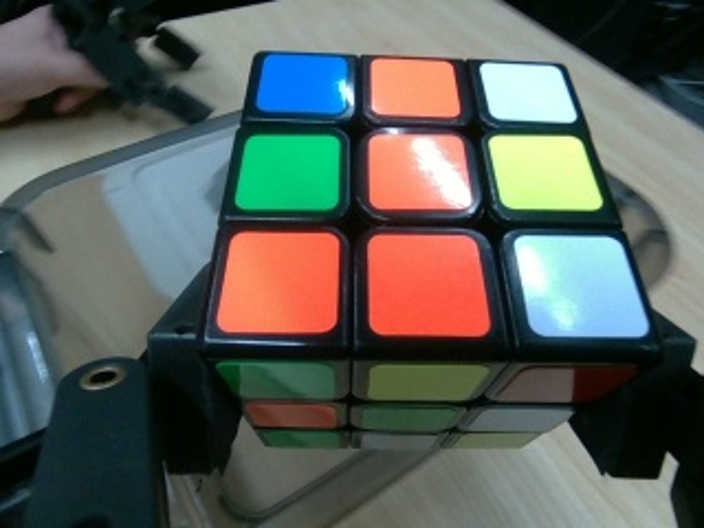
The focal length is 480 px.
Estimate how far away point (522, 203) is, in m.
0.07
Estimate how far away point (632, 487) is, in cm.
25.4
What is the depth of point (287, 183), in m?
0.07
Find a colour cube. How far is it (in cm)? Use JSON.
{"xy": [430, 313], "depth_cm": 6.5}
